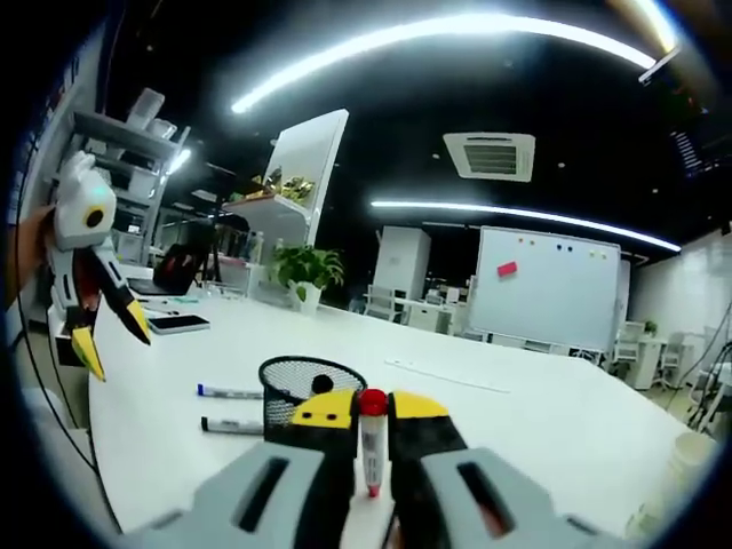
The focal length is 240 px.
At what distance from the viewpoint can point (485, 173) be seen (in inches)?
101.83

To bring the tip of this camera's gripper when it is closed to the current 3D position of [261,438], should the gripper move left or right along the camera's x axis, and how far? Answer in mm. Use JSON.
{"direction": "left", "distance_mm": 130}

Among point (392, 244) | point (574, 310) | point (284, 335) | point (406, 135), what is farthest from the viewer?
point (392, 244)

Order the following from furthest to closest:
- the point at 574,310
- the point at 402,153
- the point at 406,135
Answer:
the point at 402,153 > the point at 406,135 > the point at 574,310

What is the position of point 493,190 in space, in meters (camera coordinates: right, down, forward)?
(1.866, -1.355, 3.372)

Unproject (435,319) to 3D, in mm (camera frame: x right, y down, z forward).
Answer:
(800, 609, 3203)

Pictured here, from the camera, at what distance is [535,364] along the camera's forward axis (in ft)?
2.171

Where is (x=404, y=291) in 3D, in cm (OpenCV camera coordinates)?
(69.2, 39.8, 602.7)

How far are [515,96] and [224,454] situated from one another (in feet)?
8.770

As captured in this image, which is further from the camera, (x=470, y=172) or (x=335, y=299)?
(x=335, y=299)

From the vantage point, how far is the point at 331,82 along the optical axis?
6.200ft

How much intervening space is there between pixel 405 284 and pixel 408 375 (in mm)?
5584

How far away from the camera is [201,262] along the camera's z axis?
2.651 ft

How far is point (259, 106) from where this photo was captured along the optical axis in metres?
2.269

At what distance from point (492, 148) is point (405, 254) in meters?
4.163

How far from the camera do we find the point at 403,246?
20.201 feet

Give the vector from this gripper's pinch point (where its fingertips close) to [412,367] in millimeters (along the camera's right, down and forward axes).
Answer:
(72, 162, 407)

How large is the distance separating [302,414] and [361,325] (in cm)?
96.5

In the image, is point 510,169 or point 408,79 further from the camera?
point 510,169

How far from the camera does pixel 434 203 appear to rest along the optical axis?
14.120ft

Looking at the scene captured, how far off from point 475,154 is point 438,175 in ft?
3.761

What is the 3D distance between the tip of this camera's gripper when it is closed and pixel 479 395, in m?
0.374

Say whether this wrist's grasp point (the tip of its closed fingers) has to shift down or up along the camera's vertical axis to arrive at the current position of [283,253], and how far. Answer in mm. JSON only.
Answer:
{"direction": "up", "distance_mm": 155}

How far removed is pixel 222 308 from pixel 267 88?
2.406 meters

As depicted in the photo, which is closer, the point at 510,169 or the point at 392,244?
the point at 510,169

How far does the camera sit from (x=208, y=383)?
0.250m

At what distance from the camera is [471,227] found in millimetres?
5408
